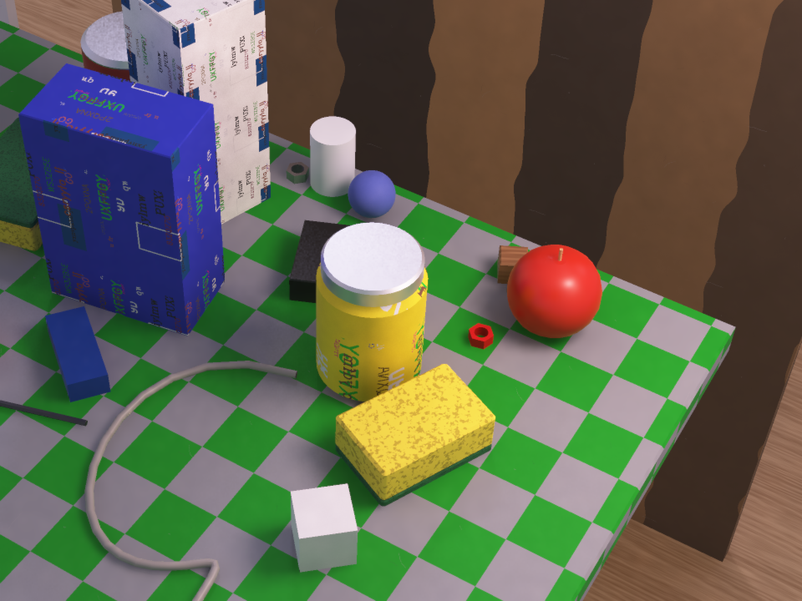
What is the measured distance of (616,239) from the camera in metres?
1.553

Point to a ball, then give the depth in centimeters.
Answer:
(372, 194), 110.2 centimeters

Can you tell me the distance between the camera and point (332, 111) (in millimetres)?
1658

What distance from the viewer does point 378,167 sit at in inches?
65.99

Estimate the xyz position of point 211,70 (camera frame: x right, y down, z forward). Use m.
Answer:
(-0.133, -0.161, 1.011)

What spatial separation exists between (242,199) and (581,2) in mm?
451

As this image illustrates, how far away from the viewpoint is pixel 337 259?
0.937 meters

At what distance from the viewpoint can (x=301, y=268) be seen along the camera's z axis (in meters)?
1.054

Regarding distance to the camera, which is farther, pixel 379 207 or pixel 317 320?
pixel 379 207

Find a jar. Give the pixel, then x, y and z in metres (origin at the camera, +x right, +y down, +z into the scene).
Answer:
(370, 310), at (-0.020, 0.006, 0.929)

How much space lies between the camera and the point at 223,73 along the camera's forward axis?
1.021 m

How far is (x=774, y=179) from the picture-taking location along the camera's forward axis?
4.584 ft

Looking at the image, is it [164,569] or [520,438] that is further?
[520,438]

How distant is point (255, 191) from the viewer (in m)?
1.121

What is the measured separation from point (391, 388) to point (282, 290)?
0.136 metres

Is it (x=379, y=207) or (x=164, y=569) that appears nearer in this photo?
(x=164, y=569)

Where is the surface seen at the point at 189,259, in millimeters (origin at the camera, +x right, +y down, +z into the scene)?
(-146, -28, 992)

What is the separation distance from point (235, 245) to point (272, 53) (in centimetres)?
60.1

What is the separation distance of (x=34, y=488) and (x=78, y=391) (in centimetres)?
7.9
